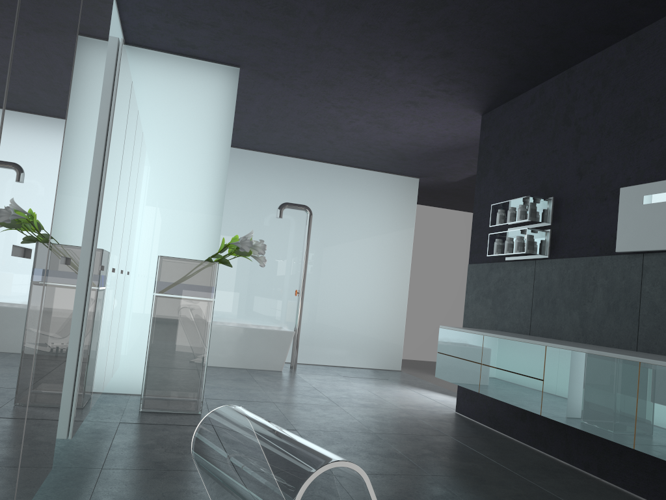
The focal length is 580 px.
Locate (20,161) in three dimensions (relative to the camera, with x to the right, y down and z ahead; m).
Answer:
(-0.83, -0.27, 1.53)

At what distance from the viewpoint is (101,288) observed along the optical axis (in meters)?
3.56

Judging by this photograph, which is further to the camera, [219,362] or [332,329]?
[332,329]

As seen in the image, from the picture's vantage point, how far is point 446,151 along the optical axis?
9264 mm

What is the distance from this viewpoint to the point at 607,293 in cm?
489

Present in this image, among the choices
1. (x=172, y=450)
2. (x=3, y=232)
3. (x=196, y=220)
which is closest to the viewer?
(x=3, y=232)

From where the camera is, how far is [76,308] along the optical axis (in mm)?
3117

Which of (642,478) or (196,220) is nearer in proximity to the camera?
(642,478)

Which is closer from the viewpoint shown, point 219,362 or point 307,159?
point 219,362

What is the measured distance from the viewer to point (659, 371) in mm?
3404

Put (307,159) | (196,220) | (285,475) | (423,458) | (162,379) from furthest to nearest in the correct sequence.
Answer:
(307,159), (196,220), (162,379), (423,458), (285,475)

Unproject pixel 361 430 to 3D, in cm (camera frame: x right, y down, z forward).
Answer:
(28, 164, 566)

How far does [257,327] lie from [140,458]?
5287mm

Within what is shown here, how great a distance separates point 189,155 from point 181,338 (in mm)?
2109

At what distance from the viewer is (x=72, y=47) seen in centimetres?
198

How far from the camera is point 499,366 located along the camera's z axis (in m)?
5.03

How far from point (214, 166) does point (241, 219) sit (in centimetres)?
392

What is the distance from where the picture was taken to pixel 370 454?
478 cm

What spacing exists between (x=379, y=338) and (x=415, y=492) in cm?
711

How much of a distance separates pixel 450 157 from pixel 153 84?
16.8 feet

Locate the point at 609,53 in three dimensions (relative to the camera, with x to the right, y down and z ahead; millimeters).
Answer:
(2513, -1899, 5248)

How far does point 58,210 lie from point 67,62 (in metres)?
0.51

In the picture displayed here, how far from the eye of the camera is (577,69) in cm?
566
